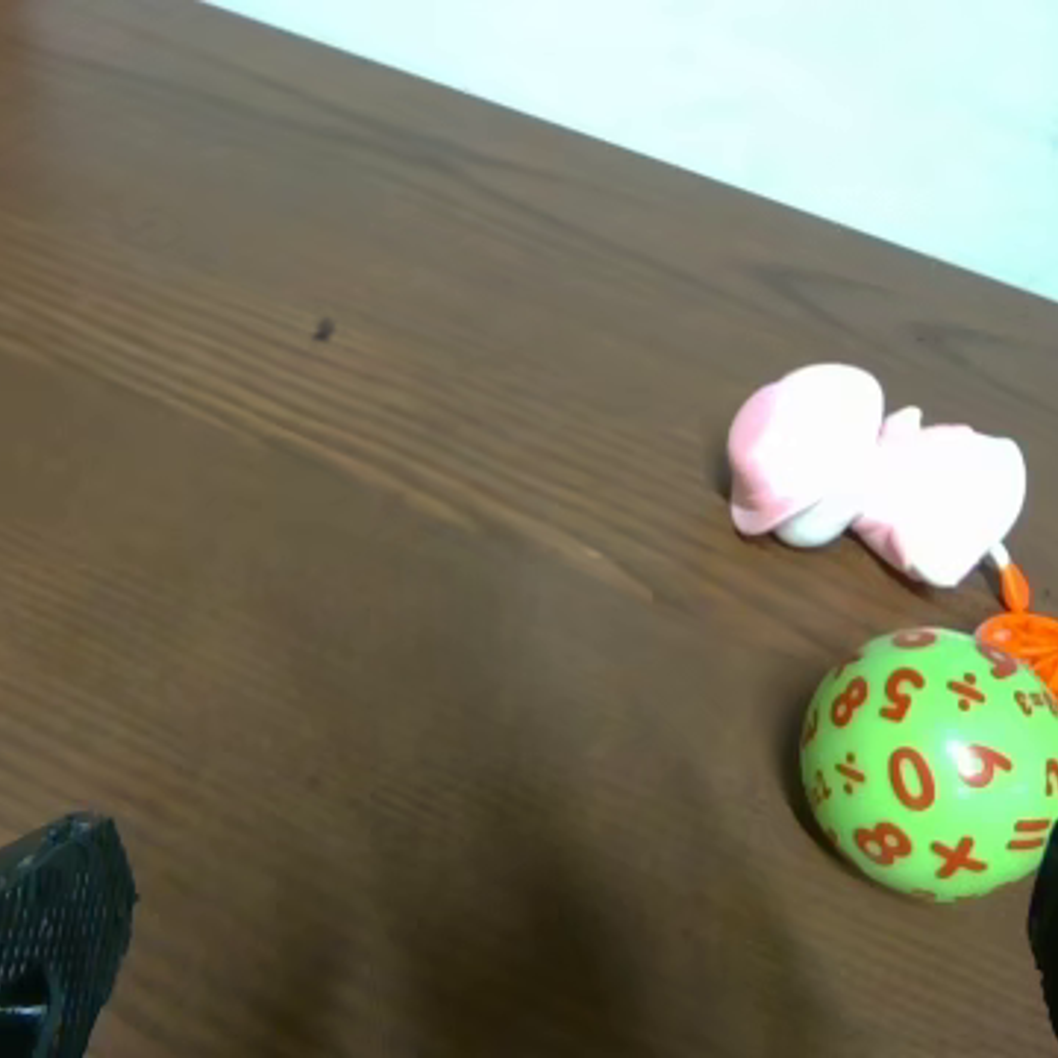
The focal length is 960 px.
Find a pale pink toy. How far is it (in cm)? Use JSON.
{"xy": [906, 483], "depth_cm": 32.7}
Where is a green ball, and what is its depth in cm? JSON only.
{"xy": [941, 774], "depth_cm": 21.2}
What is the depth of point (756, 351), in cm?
43.5
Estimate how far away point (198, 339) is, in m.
0.351
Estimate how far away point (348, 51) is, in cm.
58.9
